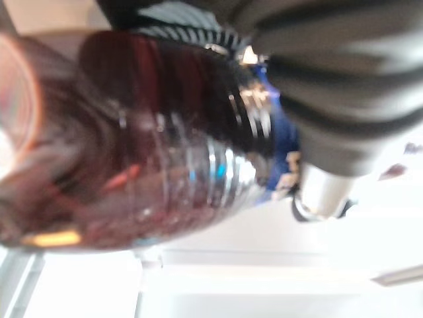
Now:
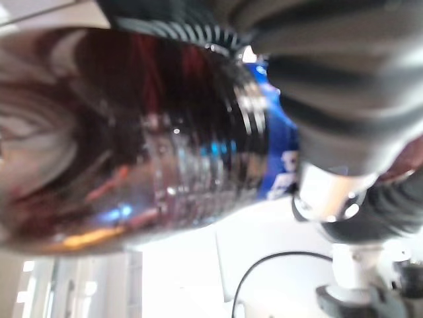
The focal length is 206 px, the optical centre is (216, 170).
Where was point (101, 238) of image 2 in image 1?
moved
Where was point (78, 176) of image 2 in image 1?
moved
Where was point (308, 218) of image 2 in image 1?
on the gripper
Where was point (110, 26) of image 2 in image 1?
on the gripper
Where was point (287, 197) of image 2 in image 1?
on the gripper
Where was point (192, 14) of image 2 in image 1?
on the gripper
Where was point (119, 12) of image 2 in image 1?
on the gripper
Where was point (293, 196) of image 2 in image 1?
on the gripper
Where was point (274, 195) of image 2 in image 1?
on the gripper
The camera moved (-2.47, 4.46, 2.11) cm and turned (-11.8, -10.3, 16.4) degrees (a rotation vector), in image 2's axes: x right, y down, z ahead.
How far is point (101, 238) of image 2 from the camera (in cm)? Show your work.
Match in image 1: it moved, so can't triangulate
Depth ≈ 5.7 cm
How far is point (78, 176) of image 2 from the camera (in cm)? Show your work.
Match in image 1: it moved, so can't triangulate
Depth ≈ 5.0 cm
